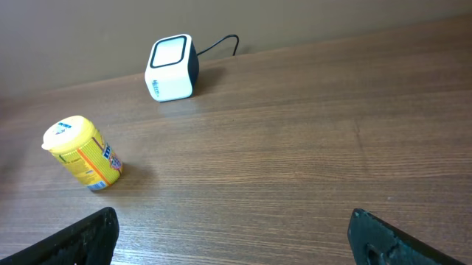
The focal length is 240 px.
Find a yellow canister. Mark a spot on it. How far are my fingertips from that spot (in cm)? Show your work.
Where the fingertips would meet: pixel (233, 219), depth ≈ 9.5 cm
Yellow canister: pixel (74, 142), depth ≈ 27.5 cm
Forward = object depth - fingertip depth = 27.5 - 9.5 = 18.0 cm
Right of the fingertips ≈ -18.4 cm
Down from the fingertips ≈ -2.2 cm
Distance = sqrt(forward^2 + right^2 + down^2) = sqrt(18.0^2 + (-18.4)^2 + (-2.2)^2) = 25.8 cm
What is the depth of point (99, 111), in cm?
52.1
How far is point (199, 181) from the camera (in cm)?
29.4
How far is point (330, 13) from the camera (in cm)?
50.8
